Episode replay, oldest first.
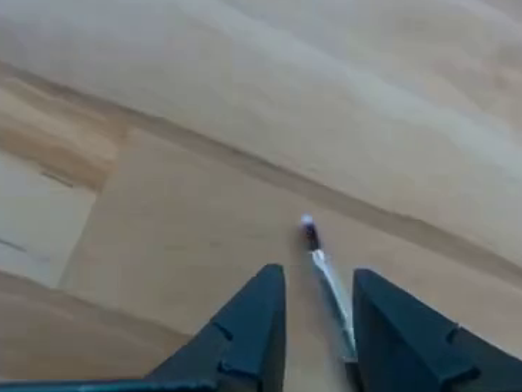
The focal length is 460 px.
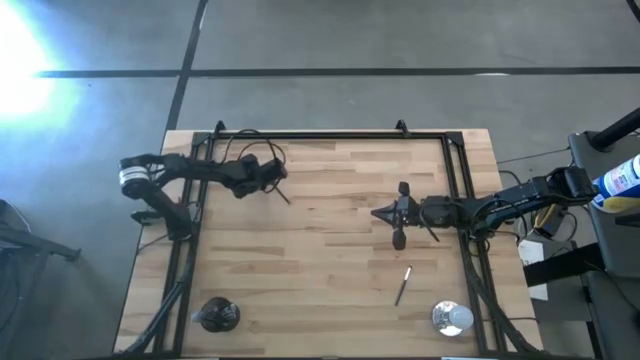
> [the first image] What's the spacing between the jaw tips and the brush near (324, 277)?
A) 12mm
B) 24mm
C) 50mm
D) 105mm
A)
